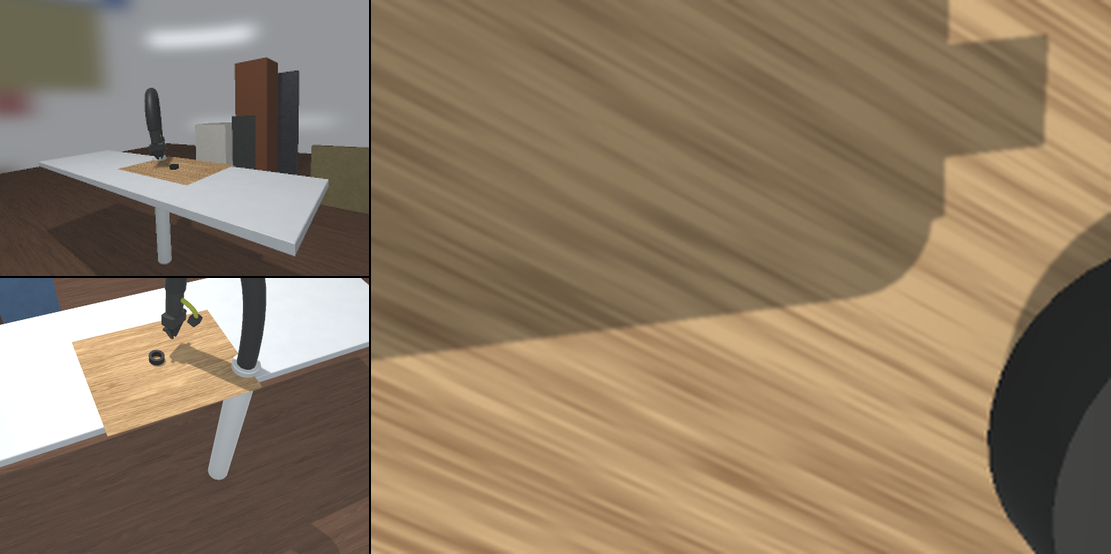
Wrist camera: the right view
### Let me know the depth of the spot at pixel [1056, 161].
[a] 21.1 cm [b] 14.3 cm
[b] 14.3 cm

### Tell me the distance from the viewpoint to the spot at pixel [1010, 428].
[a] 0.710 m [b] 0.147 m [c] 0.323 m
[b] 0.147 m

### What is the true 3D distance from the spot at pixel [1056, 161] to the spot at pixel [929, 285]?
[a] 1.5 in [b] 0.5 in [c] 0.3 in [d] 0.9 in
[d] 0.9 in

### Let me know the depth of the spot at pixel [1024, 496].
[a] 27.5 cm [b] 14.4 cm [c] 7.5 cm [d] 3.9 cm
[b] 14.4 cm

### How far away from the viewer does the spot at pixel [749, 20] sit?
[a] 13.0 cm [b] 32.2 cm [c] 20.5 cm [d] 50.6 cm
[a] 13.0 cm

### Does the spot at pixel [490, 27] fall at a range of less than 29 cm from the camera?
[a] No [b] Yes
[b] Yes

